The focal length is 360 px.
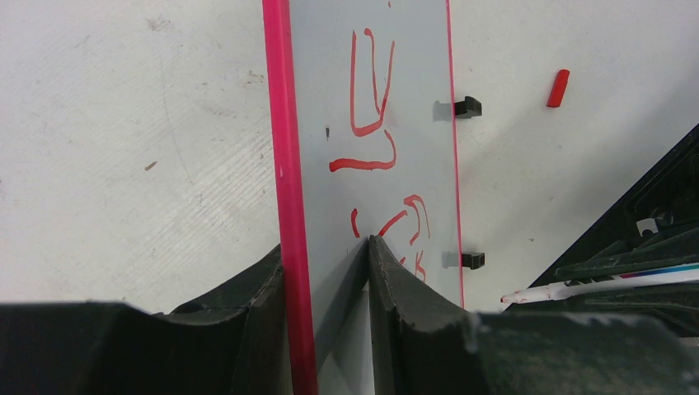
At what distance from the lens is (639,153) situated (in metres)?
0.41

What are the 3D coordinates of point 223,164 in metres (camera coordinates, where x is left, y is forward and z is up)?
(0.117, 0.337, 0.036)

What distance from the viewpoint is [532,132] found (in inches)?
15.13

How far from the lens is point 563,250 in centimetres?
39.6

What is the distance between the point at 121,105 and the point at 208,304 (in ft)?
1.05

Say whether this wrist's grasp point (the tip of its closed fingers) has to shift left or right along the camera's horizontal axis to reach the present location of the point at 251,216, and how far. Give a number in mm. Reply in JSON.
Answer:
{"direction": "left", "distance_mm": 87}

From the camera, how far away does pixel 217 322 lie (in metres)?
0.05

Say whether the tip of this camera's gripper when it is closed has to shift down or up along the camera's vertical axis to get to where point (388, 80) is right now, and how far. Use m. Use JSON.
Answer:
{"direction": "up", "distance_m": 0.077}

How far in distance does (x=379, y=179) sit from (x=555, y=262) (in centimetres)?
32.9

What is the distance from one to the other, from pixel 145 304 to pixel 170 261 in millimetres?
46

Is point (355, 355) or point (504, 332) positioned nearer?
point (504, 332)

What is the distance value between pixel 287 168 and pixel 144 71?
0.30 meters

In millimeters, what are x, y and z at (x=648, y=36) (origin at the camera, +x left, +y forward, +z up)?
(-343, 402, 189)

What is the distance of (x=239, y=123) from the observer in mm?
337

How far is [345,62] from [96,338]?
12.4cm

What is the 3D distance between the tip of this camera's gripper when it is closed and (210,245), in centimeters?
22.7

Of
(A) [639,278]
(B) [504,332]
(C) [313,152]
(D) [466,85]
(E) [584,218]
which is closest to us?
(B) [504,332]

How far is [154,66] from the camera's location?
0.32 metres

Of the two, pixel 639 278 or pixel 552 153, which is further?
pixel 552 153

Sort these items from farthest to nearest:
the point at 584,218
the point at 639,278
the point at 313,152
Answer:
the point at 584,218
the point at 639,278
the point at 313,152

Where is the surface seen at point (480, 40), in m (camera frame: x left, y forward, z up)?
(-0.140, 0.371, 0.169)

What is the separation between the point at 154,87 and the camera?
1.064 feet

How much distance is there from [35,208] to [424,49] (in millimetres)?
355

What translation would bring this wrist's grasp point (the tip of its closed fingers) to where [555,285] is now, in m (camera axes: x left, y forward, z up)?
(-0.127, 0.057, -0.032)

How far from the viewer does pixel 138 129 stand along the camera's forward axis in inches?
12.74

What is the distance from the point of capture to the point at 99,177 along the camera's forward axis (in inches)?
12.61

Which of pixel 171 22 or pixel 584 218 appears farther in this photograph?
pixel 584 218
